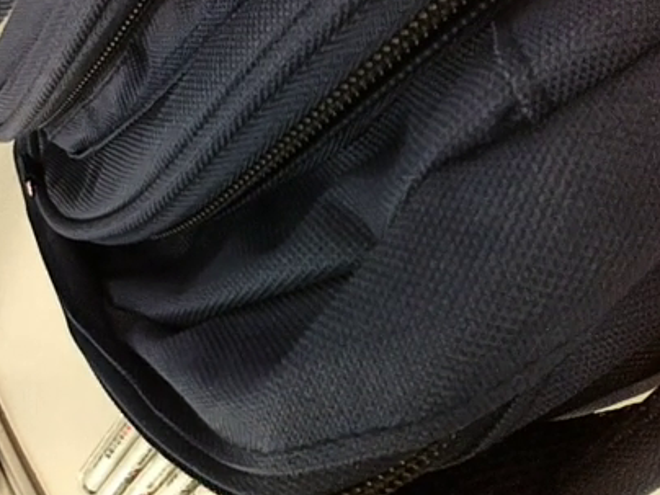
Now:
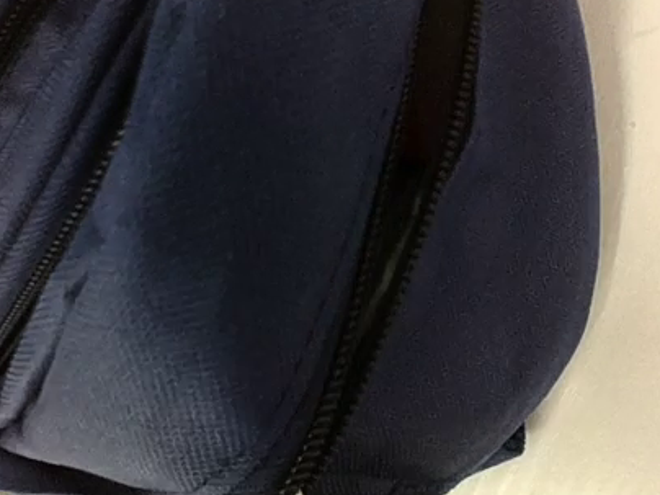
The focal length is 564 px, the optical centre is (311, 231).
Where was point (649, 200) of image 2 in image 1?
out of view
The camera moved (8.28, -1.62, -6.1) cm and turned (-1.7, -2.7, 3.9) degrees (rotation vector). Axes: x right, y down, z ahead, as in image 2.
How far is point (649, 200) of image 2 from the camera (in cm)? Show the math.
In image 1: out of view, so can't triangulate
Estimated depth ≈ 12.0 cm
